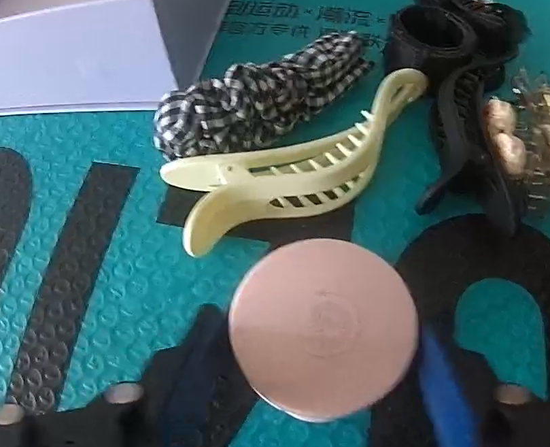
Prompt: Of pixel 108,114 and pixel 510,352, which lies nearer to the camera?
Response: pixel 510,352

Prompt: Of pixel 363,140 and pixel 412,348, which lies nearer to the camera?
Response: pixel 412,348

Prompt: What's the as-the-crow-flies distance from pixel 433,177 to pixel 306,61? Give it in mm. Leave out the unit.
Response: 66

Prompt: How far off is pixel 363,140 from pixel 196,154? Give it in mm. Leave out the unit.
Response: 59

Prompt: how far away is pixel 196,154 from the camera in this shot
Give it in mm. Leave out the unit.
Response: 149

